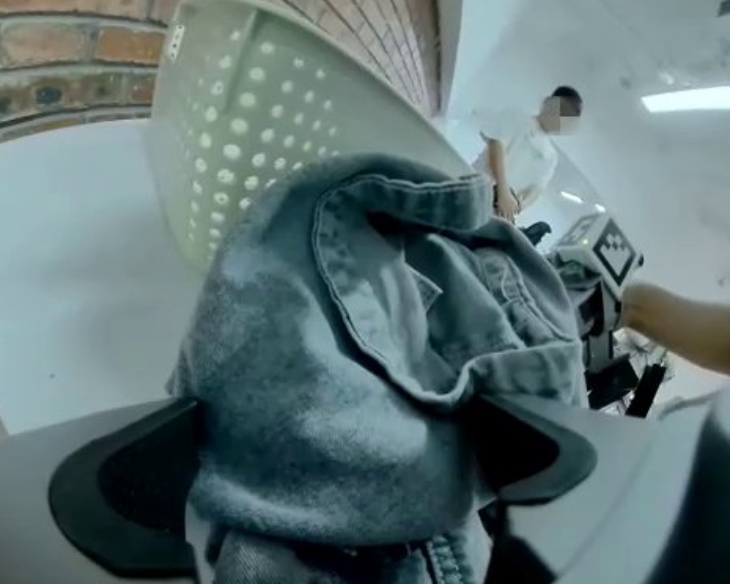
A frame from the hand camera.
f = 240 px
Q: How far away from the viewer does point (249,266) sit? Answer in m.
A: 0.071 meters
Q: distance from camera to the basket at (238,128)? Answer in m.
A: 0.075 meters
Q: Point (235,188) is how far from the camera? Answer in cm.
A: 9.4 centimeters
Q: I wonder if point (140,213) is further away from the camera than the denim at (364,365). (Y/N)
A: Y
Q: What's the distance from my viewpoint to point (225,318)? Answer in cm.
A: 6.6 centimeters
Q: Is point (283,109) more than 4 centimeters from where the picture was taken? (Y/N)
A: Y
